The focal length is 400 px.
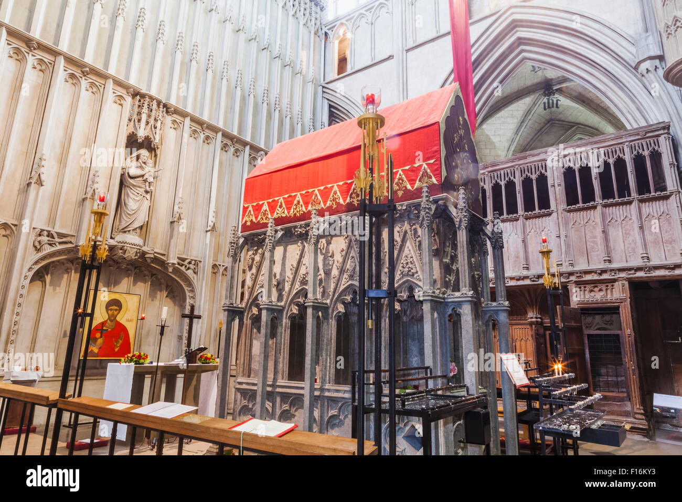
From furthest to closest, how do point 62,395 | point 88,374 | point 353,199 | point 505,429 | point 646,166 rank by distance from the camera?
point 646,166 → point 88,374 → point 353,199 → point 505,429 → point 62,395

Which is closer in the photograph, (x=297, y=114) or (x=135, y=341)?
(x=135, y=341)

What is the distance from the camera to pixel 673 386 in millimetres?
9375

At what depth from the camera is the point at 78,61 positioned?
8.55m

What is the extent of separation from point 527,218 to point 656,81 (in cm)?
403

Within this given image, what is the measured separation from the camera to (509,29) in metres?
11.8

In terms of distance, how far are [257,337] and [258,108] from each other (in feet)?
30.0

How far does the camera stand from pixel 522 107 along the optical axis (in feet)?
50.8

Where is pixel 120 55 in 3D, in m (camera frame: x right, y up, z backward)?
(-5.22, 4.62, -9.53)

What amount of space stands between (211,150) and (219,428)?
10073 mm

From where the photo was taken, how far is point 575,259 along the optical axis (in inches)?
376

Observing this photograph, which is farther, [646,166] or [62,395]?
[646,166]

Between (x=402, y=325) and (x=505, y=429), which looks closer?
(x=505, y=429)

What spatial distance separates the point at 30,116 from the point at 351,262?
296 inches

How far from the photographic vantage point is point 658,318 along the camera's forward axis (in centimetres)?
984

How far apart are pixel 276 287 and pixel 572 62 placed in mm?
10906

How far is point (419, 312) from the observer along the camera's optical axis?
5.19 m

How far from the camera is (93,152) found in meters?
8.57

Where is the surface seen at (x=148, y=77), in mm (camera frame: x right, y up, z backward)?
(-4753, 4274, -9914)

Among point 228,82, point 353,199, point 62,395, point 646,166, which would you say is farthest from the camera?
point 228,82

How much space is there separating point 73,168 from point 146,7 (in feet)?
15.7

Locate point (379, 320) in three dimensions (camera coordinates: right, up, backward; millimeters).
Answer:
(197, -358, -2086)

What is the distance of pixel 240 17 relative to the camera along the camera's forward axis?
40.3 ft
